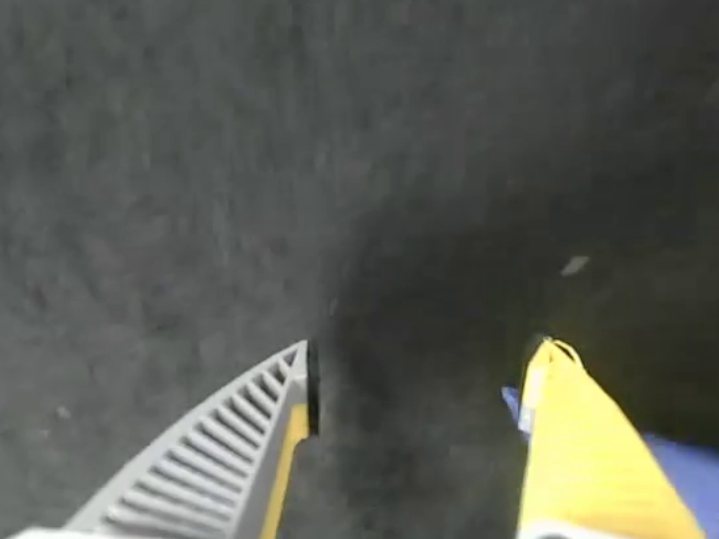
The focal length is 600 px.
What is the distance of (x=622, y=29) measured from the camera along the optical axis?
113mm

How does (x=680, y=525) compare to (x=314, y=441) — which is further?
(x=314, y=441)

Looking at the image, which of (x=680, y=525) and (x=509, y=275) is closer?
(x=680, y=525)

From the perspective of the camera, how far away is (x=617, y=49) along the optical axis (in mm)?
114

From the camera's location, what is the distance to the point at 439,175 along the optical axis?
12.1 cm

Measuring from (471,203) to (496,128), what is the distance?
1.5 centimetres

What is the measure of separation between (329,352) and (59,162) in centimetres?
7.3

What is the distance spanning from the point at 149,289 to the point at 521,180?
0.273 feet

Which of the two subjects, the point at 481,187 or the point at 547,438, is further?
the point at 481,187

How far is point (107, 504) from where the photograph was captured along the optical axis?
8.2 centimetres

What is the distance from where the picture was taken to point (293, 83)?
0.122 metres

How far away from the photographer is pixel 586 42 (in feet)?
0.376

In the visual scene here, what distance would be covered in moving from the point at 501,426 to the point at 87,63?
11.7 centimetres

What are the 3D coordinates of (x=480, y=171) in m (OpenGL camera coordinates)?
(0.024, 0.020, -0.120)

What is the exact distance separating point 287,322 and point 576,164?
0.067 m

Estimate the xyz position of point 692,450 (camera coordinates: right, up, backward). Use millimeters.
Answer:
(67, -37, -123)

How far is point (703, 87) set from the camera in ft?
0.372

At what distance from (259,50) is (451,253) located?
2.25 inches

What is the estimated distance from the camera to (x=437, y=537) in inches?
5.26

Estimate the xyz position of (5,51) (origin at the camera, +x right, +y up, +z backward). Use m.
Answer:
(-0.077, 0.047, -0.128)

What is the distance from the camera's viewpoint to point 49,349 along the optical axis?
5.45 inches
